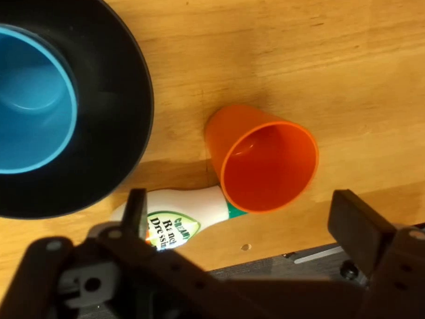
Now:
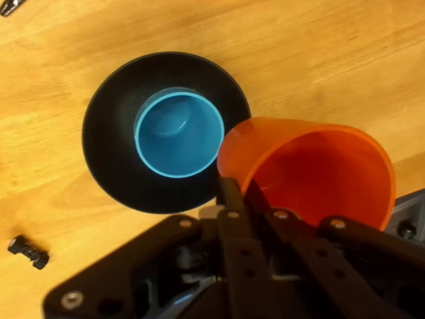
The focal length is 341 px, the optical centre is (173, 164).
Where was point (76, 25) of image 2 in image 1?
out of view
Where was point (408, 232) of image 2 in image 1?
[350, 273]
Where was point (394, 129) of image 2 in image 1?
[350, 156]
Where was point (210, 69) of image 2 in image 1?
[95, 6]
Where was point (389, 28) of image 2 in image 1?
[364, 22]
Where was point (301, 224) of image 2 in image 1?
on the gripper
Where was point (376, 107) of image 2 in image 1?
[333, 124]
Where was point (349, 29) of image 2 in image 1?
[314, 11]
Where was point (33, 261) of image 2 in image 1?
out of view
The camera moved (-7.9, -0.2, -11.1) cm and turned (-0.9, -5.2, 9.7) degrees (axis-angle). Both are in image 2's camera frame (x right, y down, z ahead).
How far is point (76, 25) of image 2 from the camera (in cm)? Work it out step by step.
Match in image 1: out of view, so can't triangulate
Estimated depth ≈ 33.9 cm
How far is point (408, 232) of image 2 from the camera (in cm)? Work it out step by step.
Match in image 1: (350, 273)
Lens distortion: small
Corrected for the turn = (350, 273) rotated by (0.9, 5.2, -9.7) degrees = (407, 237)
Disparity in y = 237 - 232 = 5 px, too small to triangulate
Estimated depth ≈ 151.7 cm
